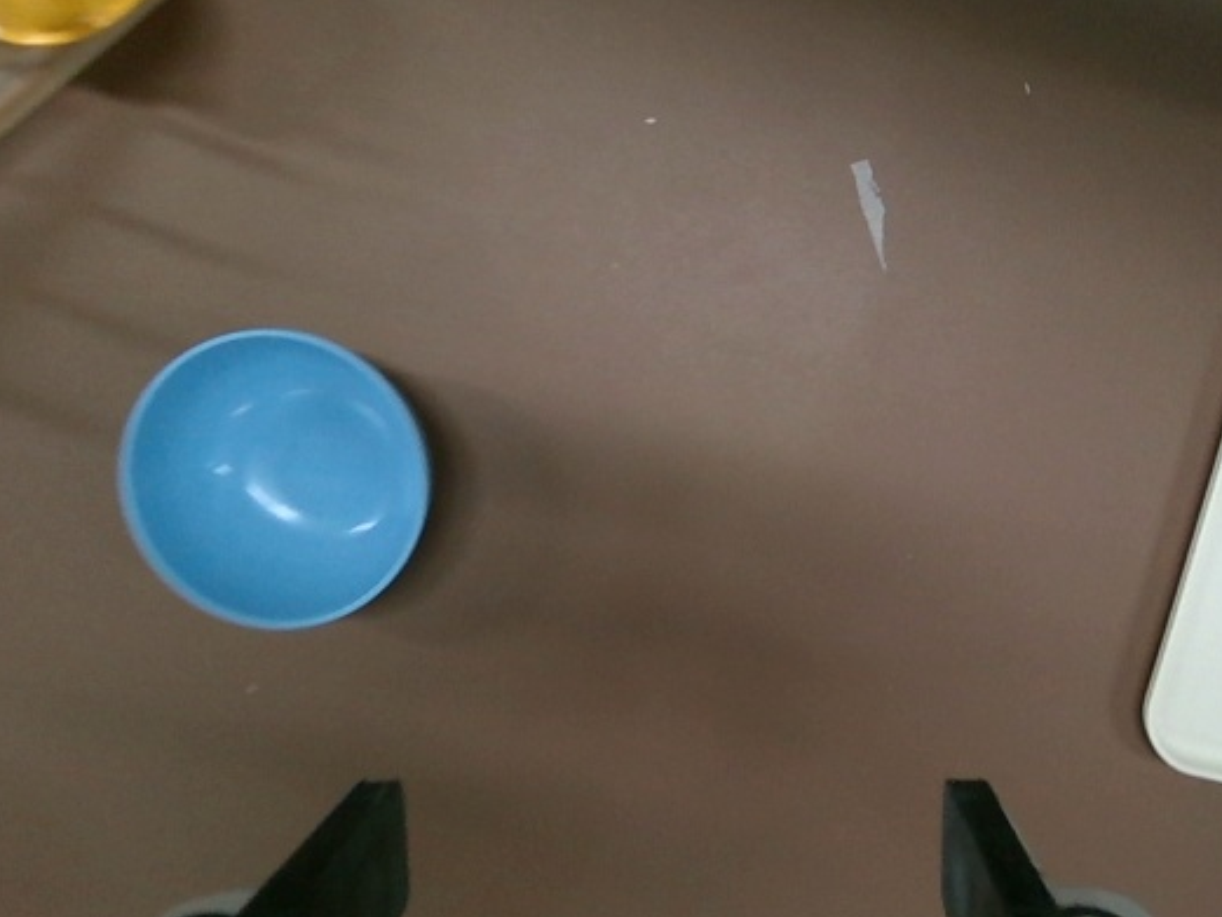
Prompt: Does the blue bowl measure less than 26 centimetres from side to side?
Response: Yes.

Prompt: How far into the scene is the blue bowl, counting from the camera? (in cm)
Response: 43.8 centimetres.

